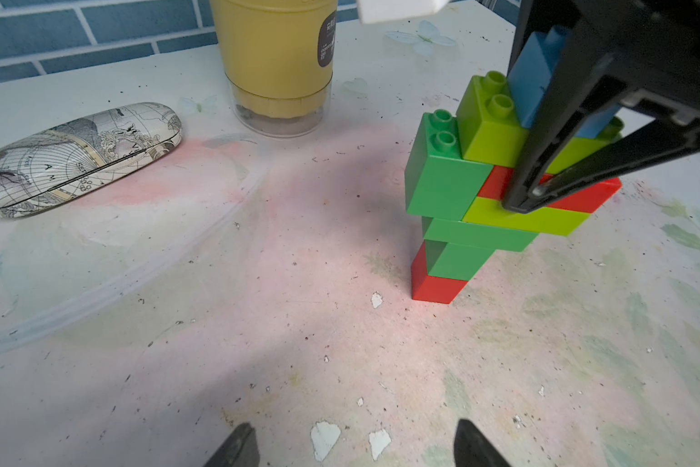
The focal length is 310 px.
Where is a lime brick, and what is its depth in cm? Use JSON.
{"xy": [547, 221], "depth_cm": 14.9}
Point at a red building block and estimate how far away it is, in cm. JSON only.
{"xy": [432, 289], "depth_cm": 23.9}
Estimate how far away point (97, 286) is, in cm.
22.7
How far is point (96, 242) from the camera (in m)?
0.244
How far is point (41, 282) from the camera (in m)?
0.224
